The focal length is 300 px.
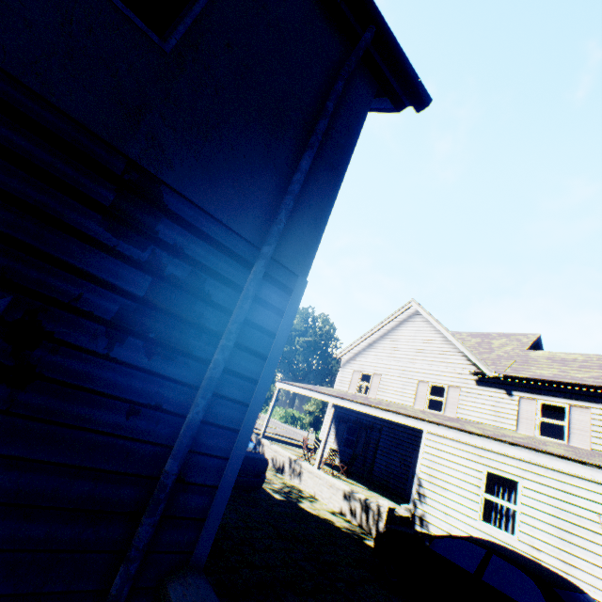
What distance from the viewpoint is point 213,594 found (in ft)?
7.34

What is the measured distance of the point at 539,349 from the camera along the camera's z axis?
18.9m

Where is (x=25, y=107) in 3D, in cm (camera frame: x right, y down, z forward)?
(-176, -123, 192)

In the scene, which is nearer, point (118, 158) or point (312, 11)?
point (118, 158)

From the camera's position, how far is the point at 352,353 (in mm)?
22484

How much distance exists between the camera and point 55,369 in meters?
1.94

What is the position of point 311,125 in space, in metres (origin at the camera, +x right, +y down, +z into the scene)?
(0.12, -2.02, 3.47)

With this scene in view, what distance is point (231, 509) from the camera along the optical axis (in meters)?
7.46

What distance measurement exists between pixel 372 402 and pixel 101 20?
1568cm

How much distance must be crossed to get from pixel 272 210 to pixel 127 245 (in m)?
1.39

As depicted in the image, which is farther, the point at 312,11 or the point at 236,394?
the point at 312,11

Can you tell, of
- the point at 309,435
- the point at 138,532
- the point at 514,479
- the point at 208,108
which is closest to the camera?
the point at 138,532

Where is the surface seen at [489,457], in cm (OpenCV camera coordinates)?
(592, 492, 945)

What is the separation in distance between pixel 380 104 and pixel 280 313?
164 inches

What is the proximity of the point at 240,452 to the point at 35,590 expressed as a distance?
1.43 meters

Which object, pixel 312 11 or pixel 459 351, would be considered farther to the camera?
pixel 459 351

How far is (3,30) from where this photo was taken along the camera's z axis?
188 cm

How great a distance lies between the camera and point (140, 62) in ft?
7.75

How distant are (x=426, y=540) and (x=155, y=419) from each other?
6.79 meters

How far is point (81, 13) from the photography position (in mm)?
2137

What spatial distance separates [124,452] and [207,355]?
88 cm

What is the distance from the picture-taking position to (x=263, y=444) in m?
15.0

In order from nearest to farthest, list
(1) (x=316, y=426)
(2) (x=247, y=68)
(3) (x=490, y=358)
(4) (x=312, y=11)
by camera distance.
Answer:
(2) (x=247, y=68)
(4) (x=312, y=11)
(3) (x=490, y=358)
(1) (x=316, y=426)
